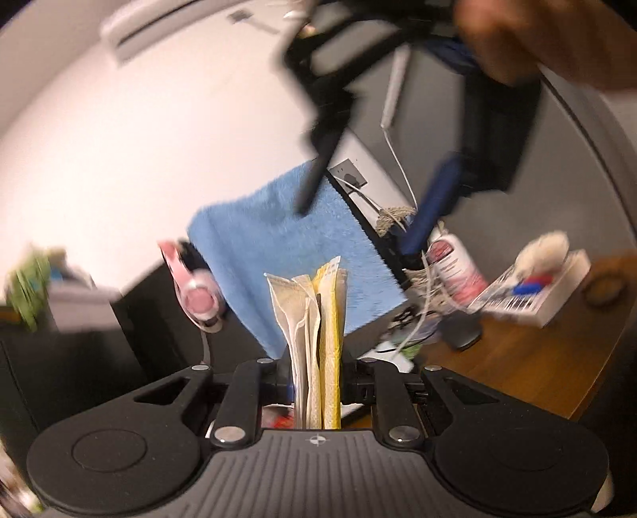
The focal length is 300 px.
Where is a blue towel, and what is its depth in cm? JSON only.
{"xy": [253, 236], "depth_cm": 59.0}
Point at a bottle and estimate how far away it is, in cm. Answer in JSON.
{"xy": [463, 281], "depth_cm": 49.9}
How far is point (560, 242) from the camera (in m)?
0.29
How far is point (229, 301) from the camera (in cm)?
52.8
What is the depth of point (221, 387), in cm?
8.7
